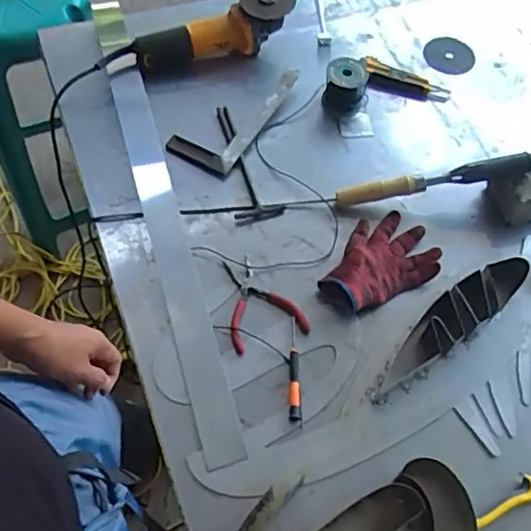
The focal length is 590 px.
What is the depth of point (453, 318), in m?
0.794
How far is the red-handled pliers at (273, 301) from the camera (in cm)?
83.0
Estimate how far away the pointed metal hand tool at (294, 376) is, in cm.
79.2
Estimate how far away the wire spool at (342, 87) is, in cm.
99.4
